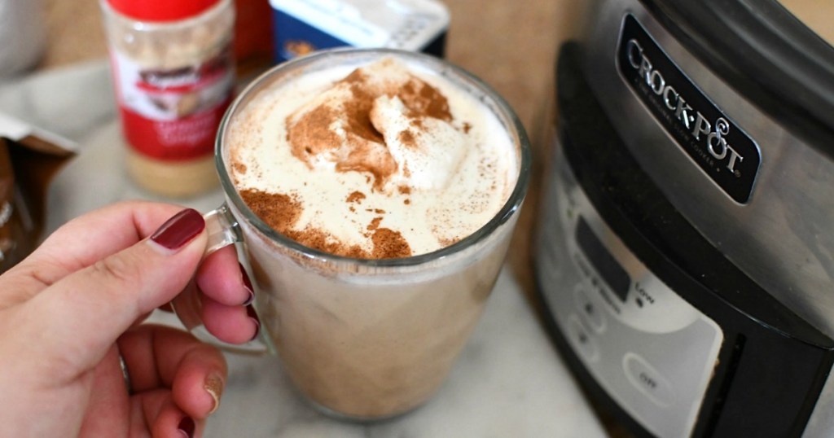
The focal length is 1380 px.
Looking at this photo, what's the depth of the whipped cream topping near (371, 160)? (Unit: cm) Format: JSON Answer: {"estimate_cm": 42.6}
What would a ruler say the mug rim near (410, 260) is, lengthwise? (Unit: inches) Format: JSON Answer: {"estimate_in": 3.8}
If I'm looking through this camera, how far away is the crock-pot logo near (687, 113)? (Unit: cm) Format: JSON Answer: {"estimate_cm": 40.0}
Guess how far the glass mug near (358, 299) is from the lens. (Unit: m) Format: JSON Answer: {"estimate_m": 0.407}
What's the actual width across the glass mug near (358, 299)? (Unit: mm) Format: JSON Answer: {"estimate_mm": 87}
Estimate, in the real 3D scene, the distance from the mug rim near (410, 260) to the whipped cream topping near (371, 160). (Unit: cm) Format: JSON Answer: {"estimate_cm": 4.8}
